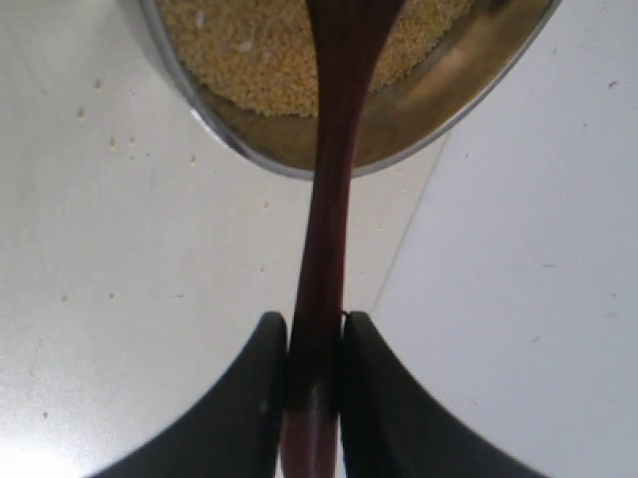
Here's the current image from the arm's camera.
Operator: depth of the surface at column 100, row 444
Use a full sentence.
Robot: The depth of the surface at column 100, row 444 is 26.2 centimeters.
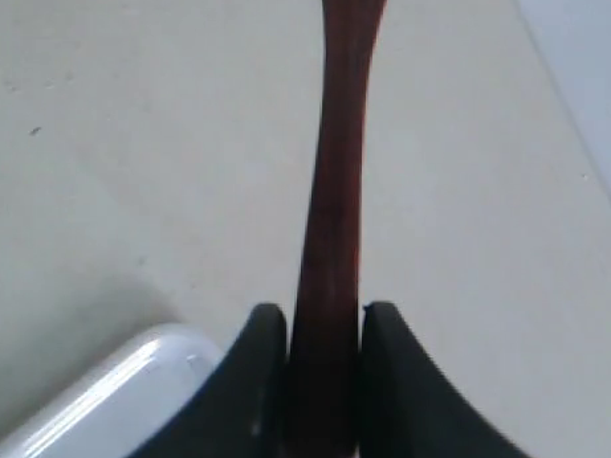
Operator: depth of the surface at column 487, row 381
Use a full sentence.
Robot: The depth of the surface at column 487, row 381 is 48.1 centimeters.
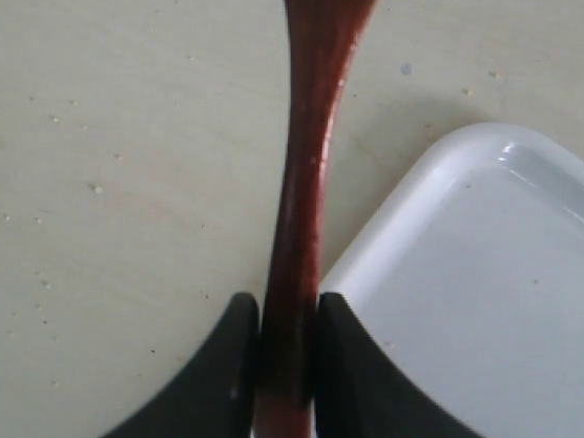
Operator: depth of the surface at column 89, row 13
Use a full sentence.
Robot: The depth of the surface at column 89, row 13 is 21.7 centimeters.
